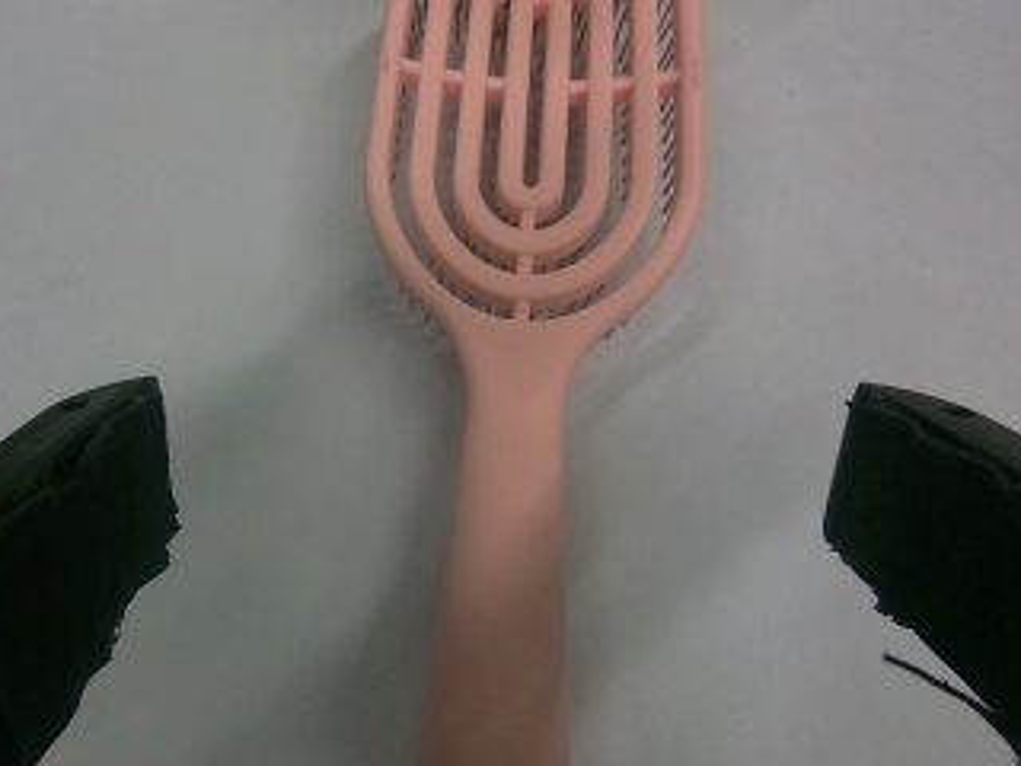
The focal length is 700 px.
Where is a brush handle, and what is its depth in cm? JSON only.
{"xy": [496, 716], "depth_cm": 11.8}
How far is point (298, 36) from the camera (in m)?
0.206
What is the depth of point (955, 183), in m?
0.178
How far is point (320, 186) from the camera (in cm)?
19.0
